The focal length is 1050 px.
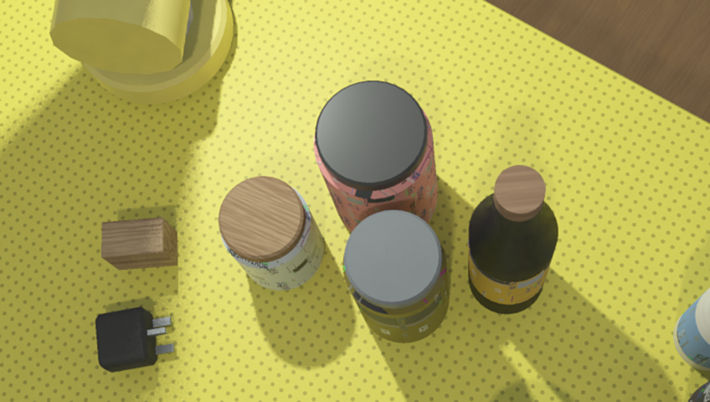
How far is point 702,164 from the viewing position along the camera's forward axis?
0.85 meters

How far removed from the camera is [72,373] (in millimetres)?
848

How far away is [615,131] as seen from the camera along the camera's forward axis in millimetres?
862

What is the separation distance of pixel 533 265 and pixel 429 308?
85 millimetres

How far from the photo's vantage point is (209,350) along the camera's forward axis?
2.764ft

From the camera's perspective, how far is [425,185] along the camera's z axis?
0.76 meters

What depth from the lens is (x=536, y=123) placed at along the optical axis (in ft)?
2.86

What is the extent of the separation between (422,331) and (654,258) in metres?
0.20

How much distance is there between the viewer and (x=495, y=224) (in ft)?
2.16

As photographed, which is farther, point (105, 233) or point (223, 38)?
point (223, 38)

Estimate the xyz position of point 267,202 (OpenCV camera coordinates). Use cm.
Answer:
(-6.4, 0.1, 76.6)

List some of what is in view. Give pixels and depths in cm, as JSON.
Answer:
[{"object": "block", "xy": [139, 244], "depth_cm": 82.7}, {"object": "jar", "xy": [376, 152], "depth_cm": 71.7}, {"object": "bottle", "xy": [511, 242], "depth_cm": 66.6}]

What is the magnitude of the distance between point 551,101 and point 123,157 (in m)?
0.37

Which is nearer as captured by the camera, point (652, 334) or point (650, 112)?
point (652, 334)

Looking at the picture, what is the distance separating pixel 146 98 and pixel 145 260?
0.14 m

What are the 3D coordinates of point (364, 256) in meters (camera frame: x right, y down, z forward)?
(0.006, 0.037, 0.705)

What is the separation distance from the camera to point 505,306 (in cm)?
79.6

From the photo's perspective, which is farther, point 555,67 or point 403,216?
point 555,67
